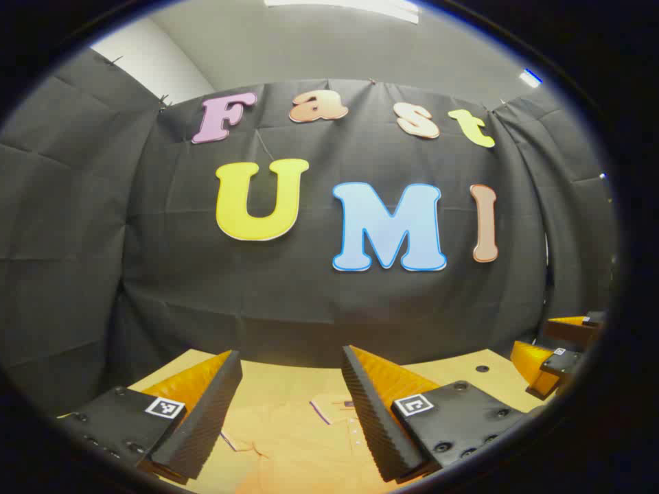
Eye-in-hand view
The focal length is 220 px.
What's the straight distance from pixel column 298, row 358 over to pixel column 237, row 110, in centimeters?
119.1 cm
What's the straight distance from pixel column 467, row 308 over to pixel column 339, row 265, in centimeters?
49.6 cm
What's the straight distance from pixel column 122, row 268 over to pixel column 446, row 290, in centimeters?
130.6 cm
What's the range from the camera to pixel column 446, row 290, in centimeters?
65.2 cm
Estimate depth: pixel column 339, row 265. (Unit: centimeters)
68.6 cm
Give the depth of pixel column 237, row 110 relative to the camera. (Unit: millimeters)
758 mm
